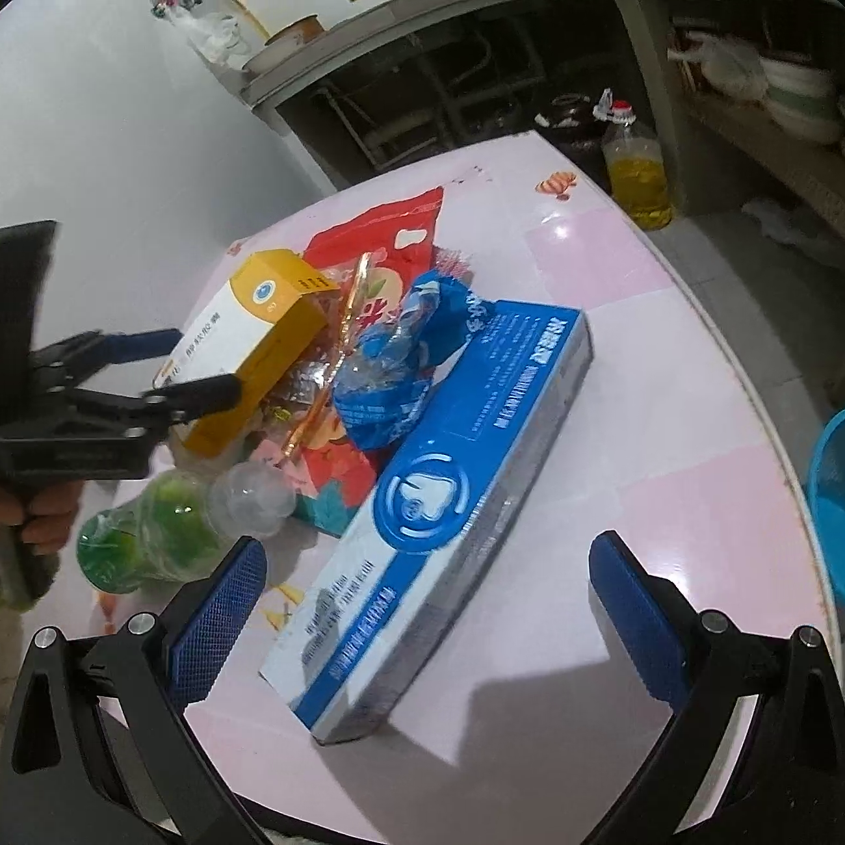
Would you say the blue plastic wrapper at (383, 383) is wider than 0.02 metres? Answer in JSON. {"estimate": true}
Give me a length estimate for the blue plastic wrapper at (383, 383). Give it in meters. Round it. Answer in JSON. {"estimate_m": 0.09}
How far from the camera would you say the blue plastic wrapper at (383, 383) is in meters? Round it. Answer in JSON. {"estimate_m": 0.16}
